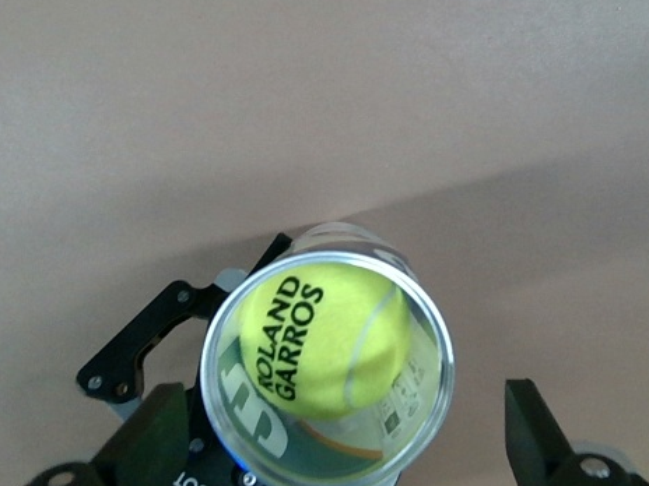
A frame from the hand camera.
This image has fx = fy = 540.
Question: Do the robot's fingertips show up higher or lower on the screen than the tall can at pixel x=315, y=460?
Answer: Higher

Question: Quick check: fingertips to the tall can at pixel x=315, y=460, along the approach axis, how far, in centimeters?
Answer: Around 1.4 centimeters

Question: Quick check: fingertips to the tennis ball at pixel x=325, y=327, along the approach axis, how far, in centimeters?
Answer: Around 1.6 centimeters

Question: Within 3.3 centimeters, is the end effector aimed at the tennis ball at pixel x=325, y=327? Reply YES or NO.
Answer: YES

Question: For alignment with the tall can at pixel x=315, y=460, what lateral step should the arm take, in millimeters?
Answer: 12 millimeters left

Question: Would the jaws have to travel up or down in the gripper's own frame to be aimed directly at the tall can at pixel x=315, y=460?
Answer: Down

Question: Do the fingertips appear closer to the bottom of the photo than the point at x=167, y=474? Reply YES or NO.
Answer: NO

